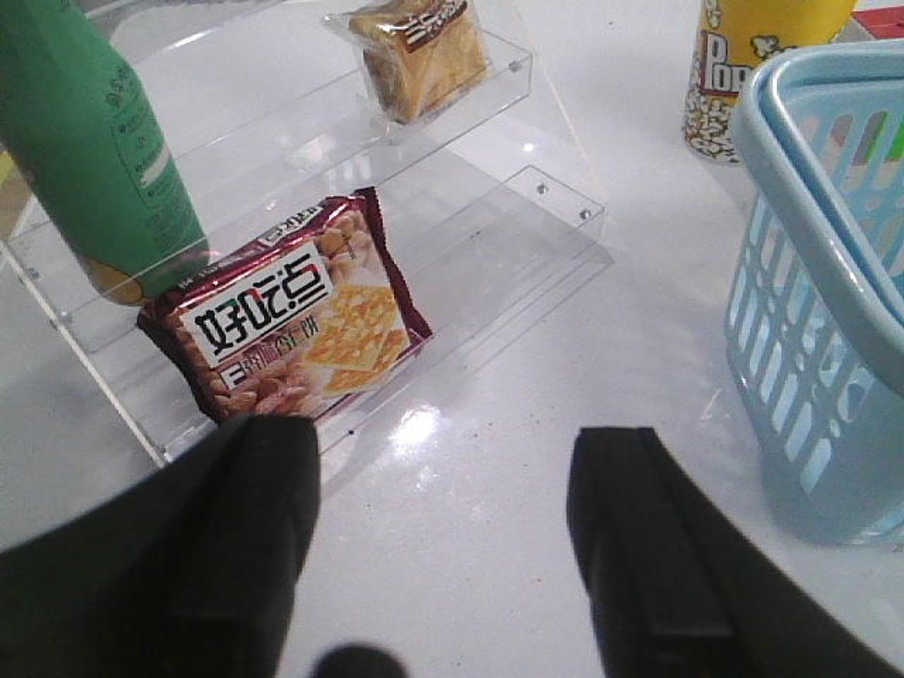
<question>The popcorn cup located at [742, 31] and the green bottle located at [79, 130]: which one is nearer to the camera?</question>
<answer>the green bottle</answer>
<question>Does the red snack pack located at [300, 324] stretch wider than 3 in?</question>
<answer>yes</answer>
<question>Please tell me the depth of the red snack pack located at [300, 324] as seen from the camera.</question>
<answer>38.7 cm</answer>
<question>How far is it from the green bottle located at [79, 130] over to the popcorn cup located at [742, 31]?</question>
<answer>44.1 cm</answer>
